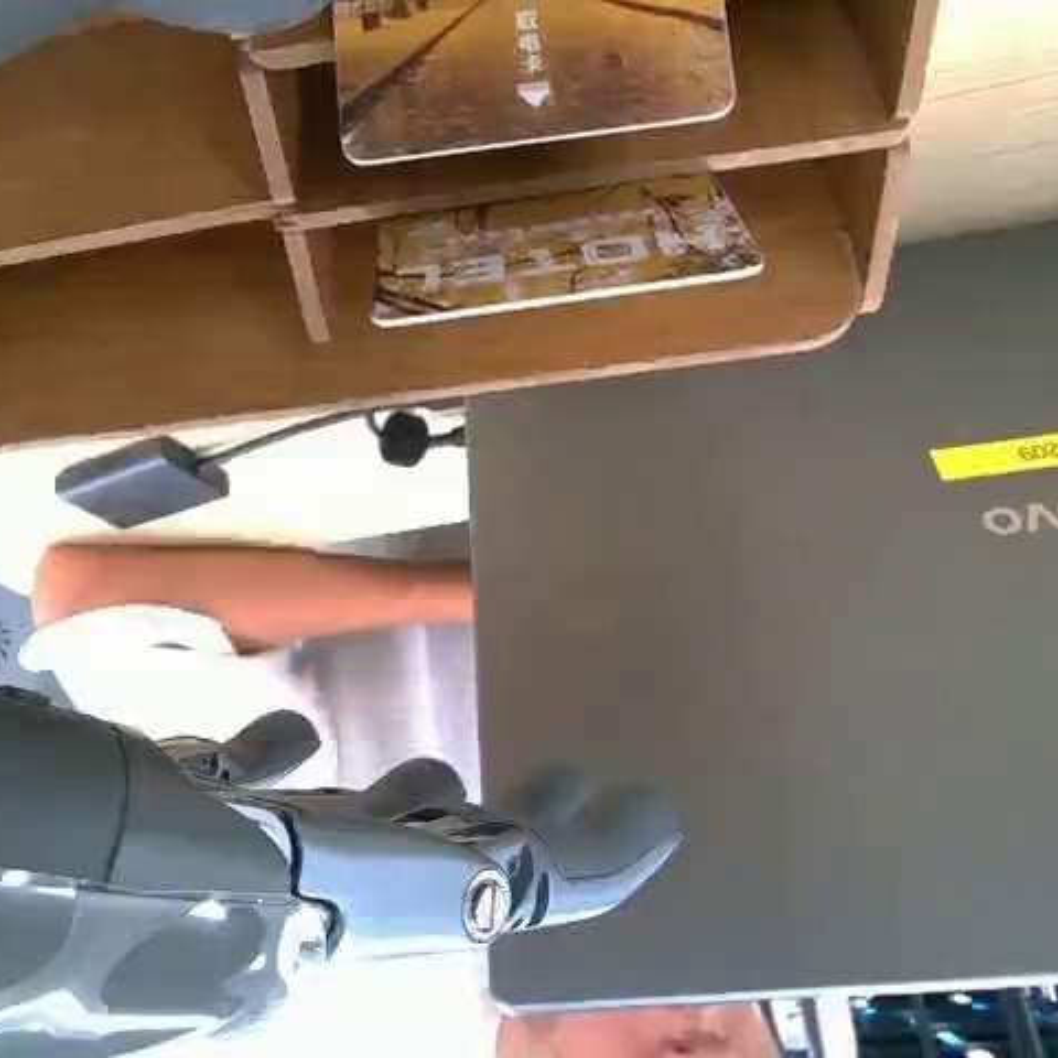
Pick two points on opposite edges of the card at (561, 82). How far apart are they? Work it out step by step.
Physical span ≈ 6.0 cm
Edge pixels: (338, 82), (732, 82)
Span in the image = 732 − 338 = 394 px
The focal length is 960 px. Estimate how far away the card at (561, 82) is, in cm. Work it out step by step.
Distance from the camera = focal length × physical span ÷ span in the image = 960 × 6.0 ÷ 394 = 14.6 cm
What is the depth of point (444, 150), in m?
0.144
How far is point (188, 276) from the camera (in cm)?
18.8
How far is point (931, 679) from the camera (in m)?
0.245
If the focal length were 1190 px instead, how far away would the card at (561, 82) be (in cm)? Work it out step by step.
Distance from the camera = focal length × physical span ÷ span in the image = 1190 × 6.0 ÷ 394 = 18.1 cm
